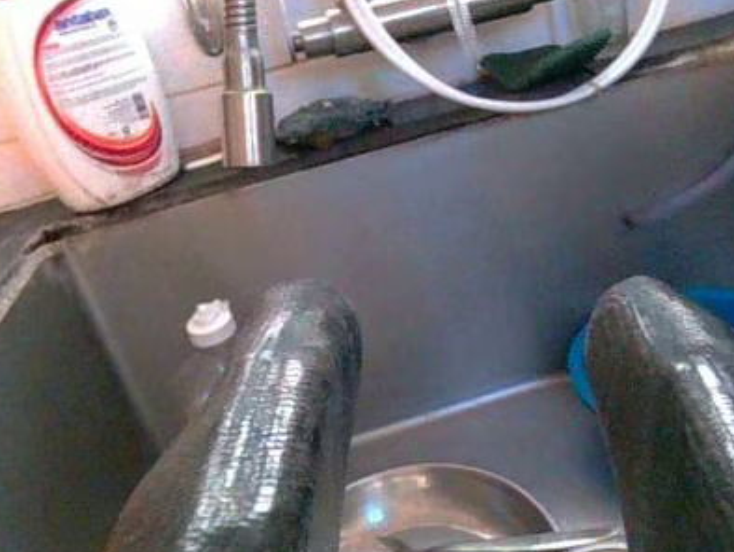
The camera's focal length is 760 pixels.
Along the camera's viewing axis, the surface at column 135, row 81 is forty-seven centimetres out.
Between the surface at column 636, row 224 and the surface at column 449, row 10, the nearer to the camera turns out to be the surface at column 449, row 10.
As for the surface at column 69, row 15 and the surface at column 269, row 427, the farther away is the surface at column 69, row 15.
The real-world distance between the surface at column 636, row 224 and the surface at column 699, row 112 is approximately nine centimetres.
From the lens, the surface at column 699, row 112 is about fifty centimetres away.
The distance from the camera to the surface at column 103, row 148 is forty-six centimetres.
